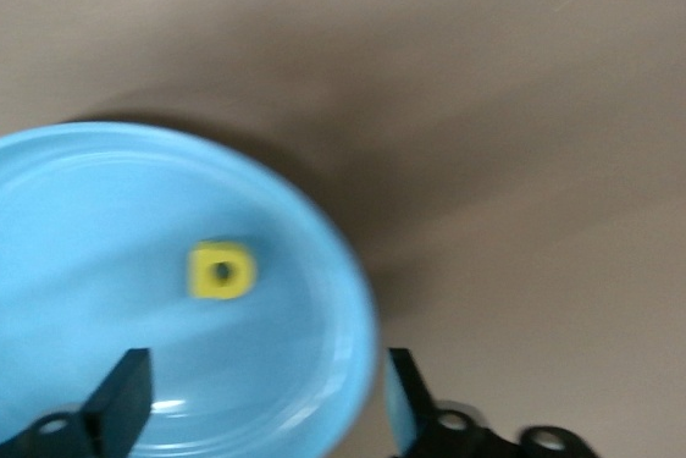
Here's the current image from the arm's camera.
[request] distance from fingertips to the blue plate at <28, 255>? Use millimetres.
[reply] 113 millimeters
